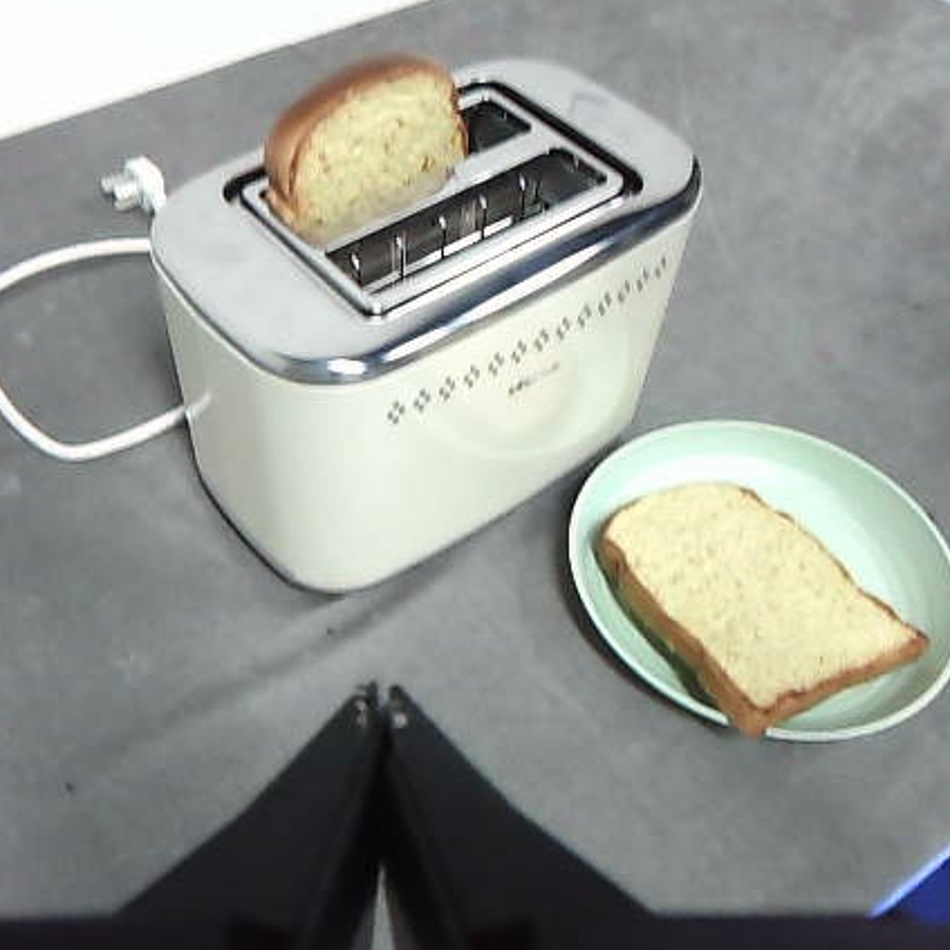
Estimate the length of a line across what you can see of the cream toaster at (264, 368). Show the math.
True size: about 38.2 cm
Edge pixels: (26, 436), (682, 251)
Size in the image = sqrt((682 - 26)^2 + (436 - 251)^2) = 682 px
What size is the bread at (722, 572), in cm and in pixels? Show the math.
True size: about 13.7 cm
Edge pixels: (647, 497), (839, 689)
Size in the image = sqrt((839 - 647)^2 + (689 - 497)^2) = 272 px
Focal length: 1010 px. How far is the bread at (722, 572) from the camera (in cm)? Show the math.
Depth = focal length * true size / size in the image = 1010 * 13.7 / 272 = 50.9 cm
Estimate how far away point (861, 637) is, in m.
0.493
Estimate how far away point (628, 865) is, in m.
0.457
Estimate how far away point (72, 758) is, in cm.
49.1
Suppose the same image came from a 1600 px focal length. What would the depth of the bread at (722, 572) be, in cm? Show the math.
Depth = focal length * true size / size in the image = 1600 * 13.7 / 272 = 80.6 cm
